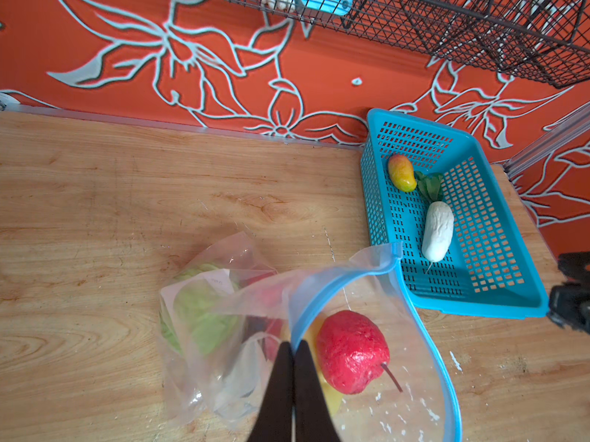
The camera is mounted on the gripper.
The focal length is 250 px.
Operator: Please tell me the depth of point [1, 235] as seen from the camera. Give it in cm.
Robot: Maybe 32.4 centimeters.
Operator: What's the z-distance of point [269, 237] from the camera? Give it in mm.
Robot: Around 425 millimeters.
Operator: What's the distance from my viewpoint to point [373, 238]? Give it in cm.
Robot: It's about 46.0 centimeters away.
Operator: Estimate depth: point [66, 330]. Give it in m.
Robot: About 0.302 meters from the camera.
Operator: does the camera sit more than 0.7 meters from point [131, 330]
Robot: no
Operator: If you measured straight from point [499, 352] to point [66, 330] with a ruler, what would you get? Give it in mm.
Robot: My estimate is 659 millimeters.
